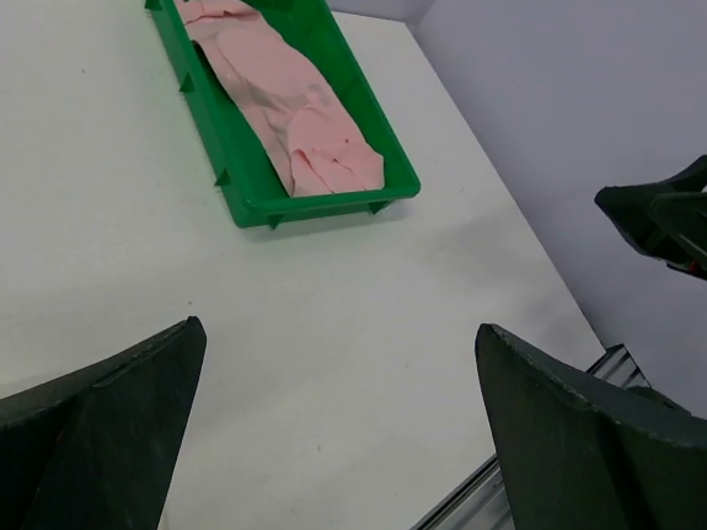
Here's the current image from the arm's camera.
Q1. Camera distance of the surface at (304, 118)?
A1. Its depth is about 57.7 cm.

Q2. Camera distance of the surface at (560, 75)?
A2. Its depth is about 77.7 cm.

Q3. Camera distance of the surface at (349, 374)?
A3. Its depth is about 50.0 cm.

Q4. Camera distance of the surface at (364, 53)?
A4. Its depth is about 79.5 cm.

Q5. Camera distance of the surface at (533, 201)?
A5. Its depth is about 86.0 cm.

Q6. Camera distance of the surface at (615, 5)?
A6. Its depth is about 69.8 cm.

